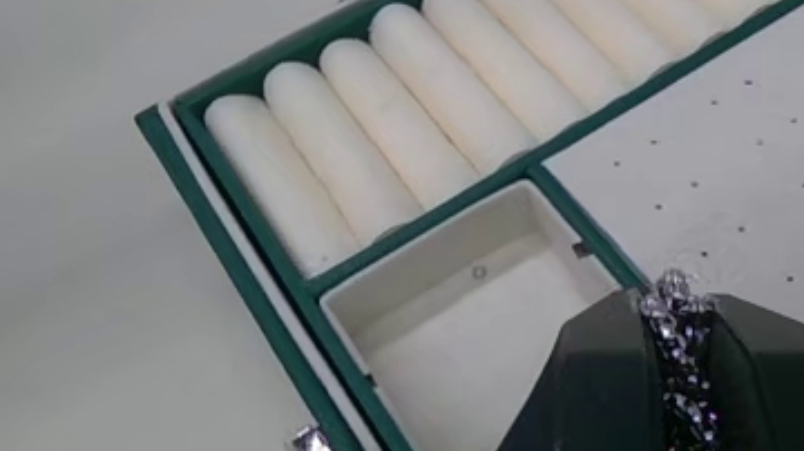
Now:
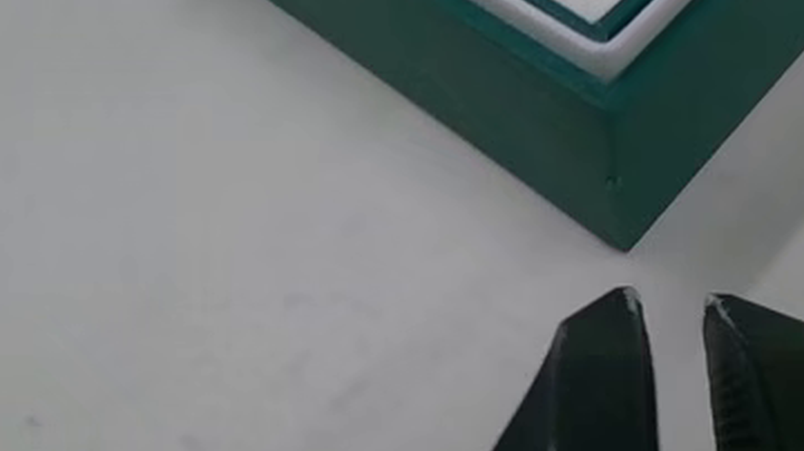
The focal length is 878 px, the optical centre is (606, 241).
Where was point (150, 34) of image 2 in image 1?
out of view
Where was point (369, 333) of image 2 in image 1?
out of view
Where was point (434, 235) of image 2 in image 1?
out of view
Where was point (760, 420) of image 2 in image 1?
on the gripper
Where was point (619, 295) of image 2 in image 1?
on the gripper
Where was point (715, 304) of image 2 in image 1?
on the gripper
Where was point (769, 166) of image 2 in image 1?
out of view
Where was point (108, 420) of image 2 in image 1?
out of view
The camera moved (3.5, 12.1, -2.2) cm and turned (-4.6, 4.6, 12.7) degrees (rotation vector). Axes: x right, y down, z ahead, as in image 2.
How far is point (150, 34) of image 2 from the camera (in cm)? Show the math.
Match in image 1: out of view, so can't triangulate
Estimated depth ~ 22.0 cm
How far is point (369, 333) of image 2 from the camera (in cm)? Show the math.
Match in image 1: out of view, so can't triangulate
Estimated depth ~ 18.1 cm
